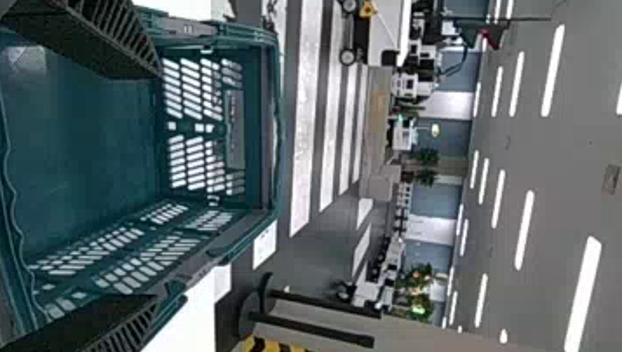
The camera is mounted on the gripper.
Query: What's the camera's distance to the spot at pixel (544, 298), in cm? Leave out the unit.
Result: 466.7
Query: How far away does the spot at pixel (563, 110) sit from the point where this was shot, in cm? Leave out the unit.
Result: 489.5
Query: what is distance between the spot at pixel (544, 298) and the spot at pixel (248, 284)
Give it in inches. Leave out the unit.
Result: 157.2
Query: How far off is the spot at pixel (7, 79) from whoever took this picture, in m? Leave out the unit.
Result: 0.280
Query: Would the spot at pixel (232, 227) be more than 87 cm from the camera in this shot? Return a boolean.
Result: false
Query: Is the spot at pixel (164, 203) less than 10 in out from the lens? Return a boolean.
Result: false
